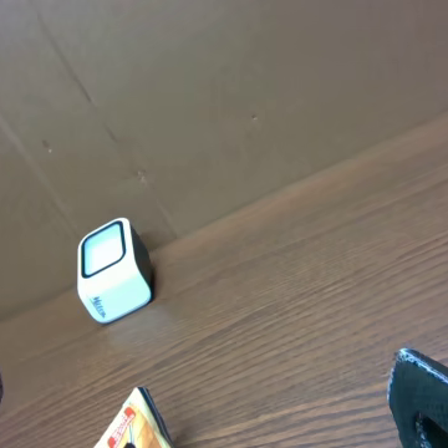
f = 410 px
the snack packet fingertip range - 0.206 metres.
